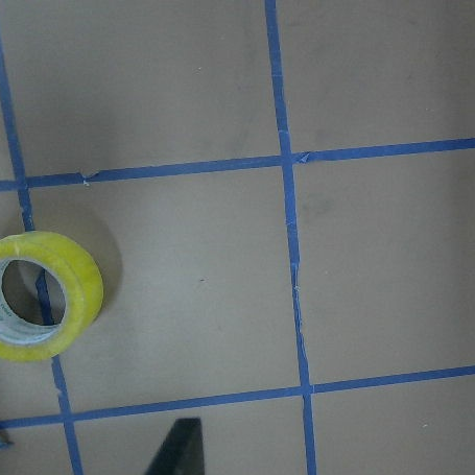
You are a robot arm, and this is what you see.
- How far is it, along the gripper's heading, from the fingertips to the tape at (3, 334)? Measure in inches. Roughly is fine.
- 11 in.
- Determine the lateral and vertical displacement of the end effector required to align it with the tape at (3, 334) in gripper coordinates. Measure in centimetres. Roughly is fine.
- Left 29 cm, down 5 cm.
